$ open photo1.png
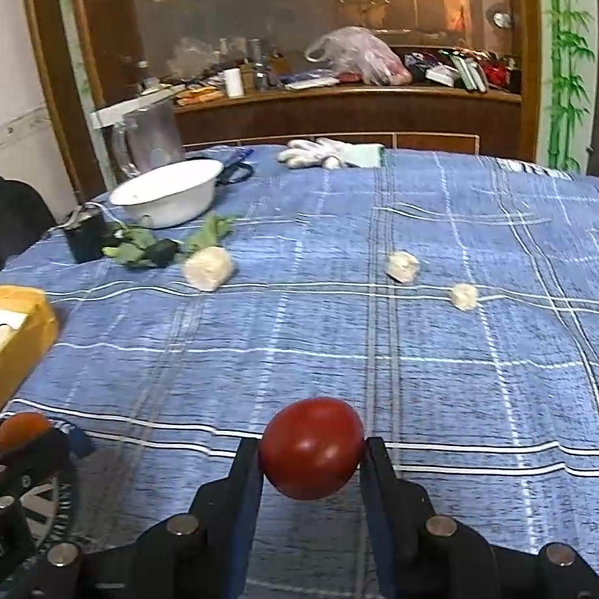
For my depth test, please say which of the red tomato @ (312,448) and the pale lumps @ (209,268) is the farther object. The pale lumps
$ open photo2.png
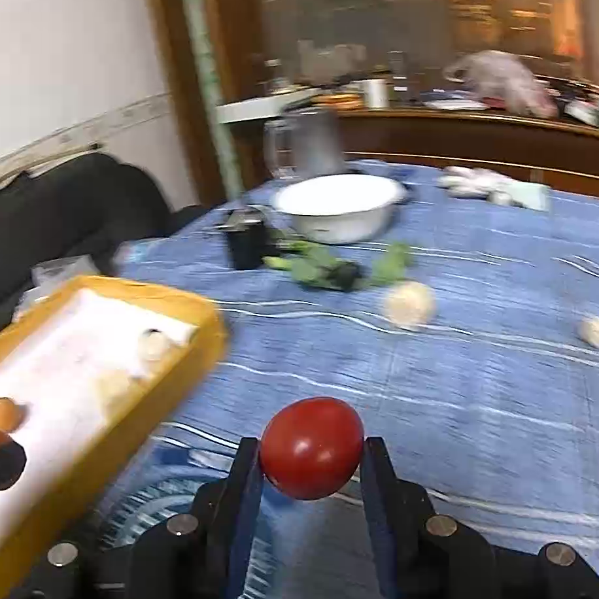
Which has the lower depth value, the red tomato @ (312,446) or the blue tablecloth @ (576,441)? The red tomato
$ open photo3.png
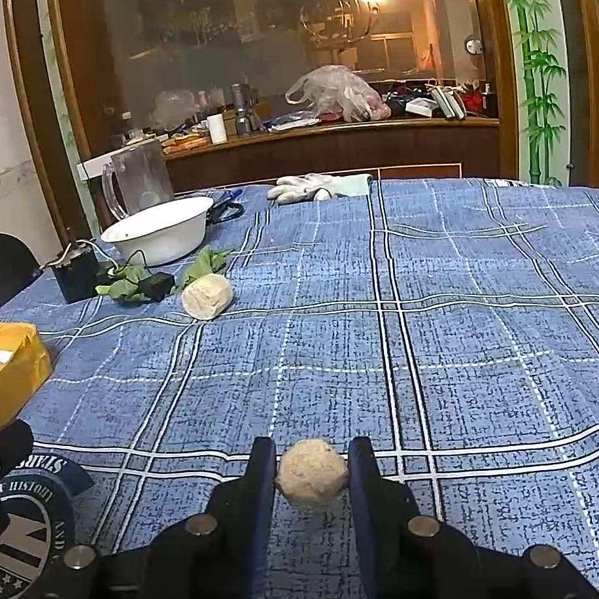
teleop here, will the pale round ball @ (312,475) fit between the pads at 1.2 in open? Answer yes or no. Yes
